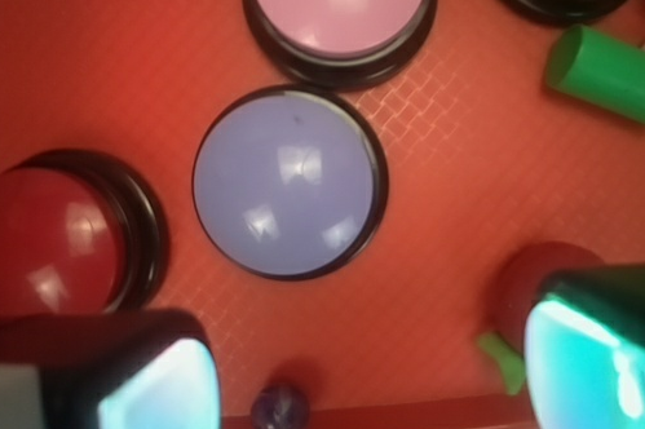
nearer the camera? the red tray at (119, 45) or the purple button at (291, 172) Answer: purple button
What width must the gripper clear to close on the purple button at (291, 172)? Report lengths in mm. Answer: 77
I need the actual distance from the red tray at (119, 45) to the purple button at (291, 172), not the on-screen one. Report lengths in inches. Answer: 4.3
